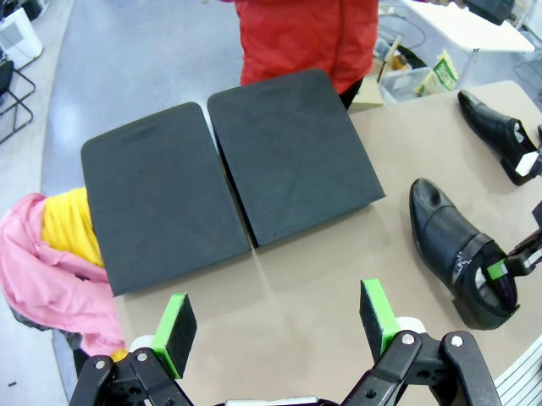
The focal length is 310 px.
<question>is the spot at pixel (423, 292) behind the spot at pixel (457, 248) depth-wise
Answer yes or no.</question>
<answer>Yes</answer>
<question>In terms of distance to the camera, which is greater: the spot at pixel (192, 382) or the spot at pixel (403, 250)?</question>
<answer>The spot at pixel (403, 250)</answer>
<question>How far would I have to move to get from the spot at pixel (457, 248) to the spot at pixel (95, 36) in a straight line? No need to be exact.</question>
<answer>3399mm</answer>
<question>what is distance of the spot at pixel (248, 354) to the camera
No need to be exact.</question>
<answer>420mm</answer>
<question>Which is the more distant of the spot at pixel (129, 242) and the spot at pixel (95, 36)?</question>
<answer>The spot at pixel (95, 36)</answer>
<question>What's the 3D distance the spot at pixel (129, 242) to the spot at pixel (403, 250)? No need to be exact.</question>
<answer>437mm</answer>
